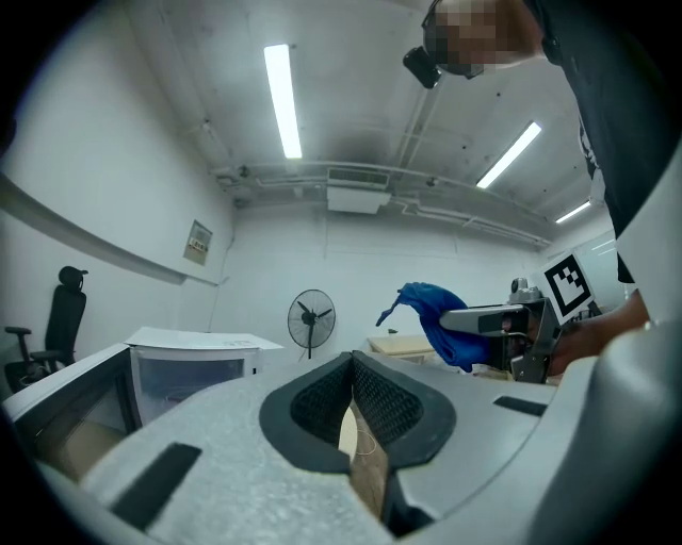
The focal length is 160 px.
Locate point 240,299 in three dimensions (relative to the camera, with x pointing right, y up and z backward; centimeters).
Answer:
(-175.3, -45.7, -237.3)

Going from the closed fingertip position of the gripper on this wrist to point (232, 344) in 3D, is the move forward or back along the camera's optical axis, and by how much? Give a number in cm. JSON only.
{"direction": "forward", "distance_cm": 29.2}

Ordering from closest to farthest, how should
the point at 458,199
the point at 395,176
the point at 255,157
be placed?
the point at 255,157
the point at 395,176
the point at 458,199

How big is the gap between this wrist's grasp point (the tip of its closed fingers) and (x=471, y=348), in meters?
0.15

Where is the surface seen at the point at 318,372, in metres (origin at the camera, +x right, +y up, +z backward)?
(-0.015, -0.055, -0.080)

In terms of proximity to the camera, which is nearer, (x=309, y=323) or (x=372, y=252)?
(x=309, y=323)

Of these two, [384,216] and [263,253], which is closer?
[263,253]

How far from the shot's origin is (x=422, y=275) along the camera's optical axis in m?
2.73

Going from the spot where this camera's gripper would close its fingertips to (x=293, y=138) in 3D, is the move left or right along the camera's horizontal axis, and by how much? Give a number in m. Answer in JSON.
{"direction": "left", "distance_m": 0.579}

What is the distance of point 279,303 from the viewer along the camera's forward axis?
2.41 m

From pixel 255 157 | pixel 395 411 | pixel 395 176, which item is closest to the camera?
pixel 395 411

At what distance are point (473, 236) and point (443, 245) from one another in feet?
3.17

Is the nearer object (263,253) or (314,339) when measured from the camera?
(314,339)

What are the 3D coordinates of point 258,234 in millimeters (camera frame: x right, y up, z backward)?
(-1612, 689, -2710)

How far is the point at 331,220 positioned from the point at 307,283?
1234 mm

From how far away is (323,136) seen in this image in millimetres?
1887

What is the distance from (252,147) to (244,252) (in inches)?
68.06

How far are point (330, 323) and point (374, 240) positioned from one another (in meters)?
1.60

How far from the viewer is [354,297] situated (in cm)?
253.9

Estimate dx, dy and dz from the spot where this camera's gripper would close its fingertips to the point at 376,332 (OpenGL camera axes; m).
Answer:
(0.467, -0.898, -2.308)

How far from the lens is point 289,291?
2.49 metres

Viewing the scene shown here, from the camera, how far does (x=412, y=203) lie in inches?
99.45

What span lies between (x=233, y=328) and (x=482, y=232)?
544.0 centimetres

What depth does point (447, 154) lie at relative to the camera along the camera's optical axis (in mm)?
2106

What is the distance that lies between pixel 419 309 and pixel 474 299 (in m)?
3.53

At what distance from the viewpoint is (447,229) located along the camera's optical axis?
3044 mm

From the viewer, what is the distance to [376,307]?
8.279ft
